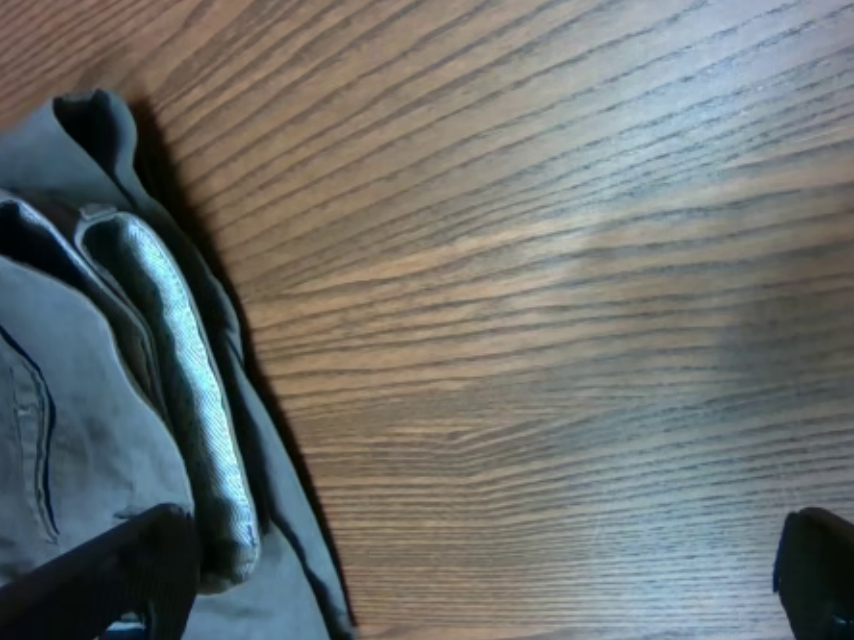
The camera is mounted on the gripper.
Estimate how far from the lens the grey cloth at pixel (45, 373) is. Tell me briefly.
Close to 28.5 cm.
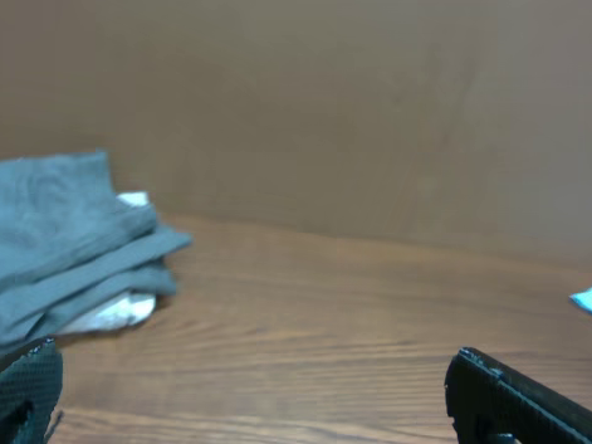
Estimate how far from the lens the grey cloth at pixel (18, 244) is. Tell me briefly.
Close to 41.9 cm.
